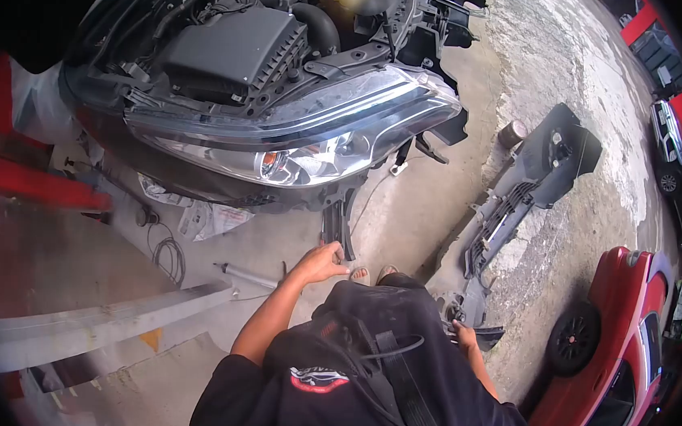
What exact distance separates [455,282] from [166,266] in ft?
6.51

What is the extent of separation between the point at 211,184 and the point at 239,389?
1.543 feet

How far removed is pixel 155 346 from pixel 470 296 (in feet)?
8.10

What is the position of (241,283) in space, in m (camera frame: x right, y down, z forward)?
(-0.627, 0.443, 1.427)

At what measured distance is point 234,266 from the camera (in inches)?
56.02

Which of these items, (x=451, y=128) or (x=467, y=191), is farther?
(x=467, y=191)

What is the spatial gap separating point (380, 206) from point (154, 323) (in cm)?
133.7

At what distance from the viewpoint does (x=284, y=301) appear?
456 mm

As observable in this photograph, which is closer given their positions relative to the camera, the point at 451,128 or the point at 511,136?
the point at 451,128

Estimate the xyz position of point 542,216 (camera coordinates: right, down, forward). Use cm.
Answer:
(165.5, 1.5, 153.2)

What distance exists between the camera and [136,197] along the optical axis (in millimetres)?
1326

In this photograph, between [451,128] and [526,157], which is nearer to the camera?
[451,128]

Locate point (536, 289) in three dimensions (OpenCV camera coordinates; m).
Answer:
(1.605, 0.610, 1.473)

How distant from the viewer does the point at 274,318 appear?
430 millimetres

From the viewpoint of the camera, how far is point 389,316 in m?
0.41

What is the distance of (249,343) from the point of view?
38.0cm

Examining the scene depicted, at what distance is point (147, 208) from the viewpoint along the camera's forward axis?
134.5 cm

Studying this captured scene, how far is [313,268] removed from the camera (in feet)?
1.69

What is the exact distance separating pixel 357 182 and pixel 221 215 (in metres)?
0.90

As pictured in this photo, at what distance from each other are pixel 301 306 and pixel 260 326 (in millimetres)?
1129

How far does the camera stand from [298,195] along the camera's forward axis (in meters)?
0.98
